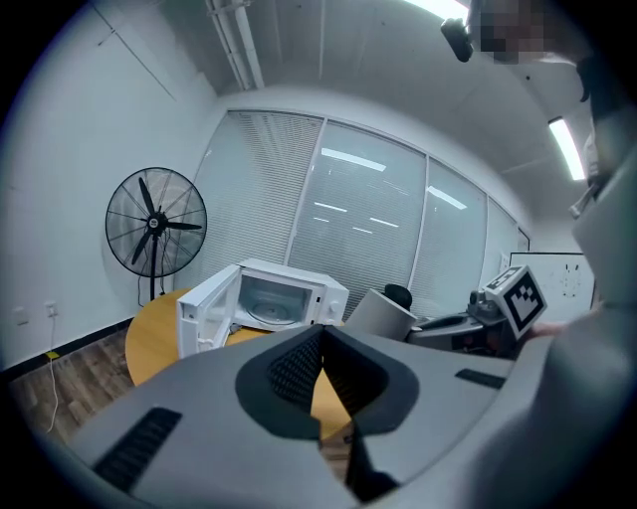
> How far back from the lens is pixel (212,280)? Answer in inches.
11.3in from the camera.
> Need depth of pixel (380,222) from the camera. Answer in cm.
About 120.0cm.
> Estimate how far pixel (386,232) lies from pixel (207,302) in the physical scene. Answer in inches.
Around 50.1in.
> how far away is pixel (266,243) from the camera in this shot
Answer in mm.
About 1167mm.
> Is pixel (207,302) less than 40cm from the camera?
yes
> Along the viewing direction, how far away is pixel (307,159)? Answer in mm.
It's roughly 1170mm from the lens.
